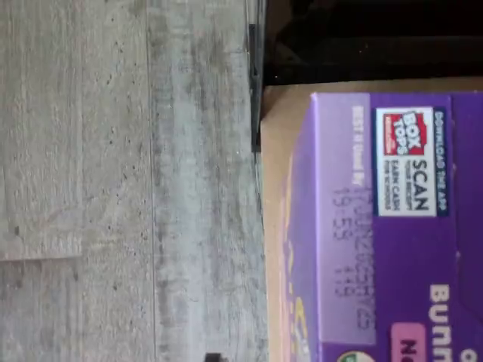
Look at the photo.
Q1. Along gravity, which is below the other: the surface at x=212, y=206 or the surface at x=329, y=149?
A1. surface at x=212, y=206

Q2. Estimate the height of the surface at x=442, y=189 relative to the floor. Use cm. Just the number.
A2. 27.5

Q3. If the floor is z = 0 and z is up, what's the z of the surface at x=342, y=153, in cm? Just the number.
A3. 27.4

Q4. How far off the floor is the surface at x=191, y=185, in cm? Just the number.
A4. 0.0

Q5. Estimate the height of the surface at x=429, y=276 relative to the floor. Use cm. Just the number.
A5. 27.5

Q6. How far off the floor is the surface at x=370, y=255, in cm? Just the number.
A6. 27.4

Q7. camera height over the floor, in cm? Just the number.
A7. 37.6

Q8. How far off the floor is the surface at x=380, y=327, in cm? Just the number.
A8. 27.4

